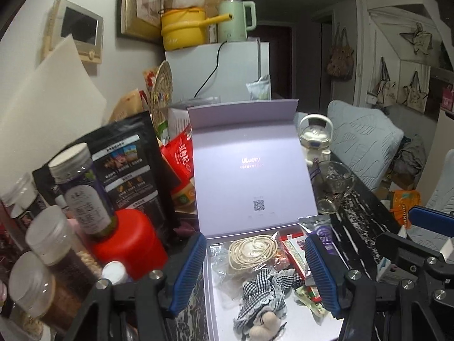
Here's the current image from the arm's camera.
1. Which side of the red canister at (x=135, y=244) is the inner side, facing the box lid at (x=251, y=175), in the image, left or right?
right
2. Suppose one were moved onto the camera's line of sight to the other, both keeping their distances. Which of the box lid at (x=251, y=175) or the red canister at (x=135, y=244) would do the blocking?
the red canister
3. Flicking between left and right images of a stereo camera here, which would appear to jump more: the box lid at (x=251, y=175) or the red canister at (x=135, y=244)?
the red canister
4. To drag a cursor across this photo from the box lid at (x=251, y=175) to the red canister at (x=135, y=244), which way would you move the mouse, left or right?
left
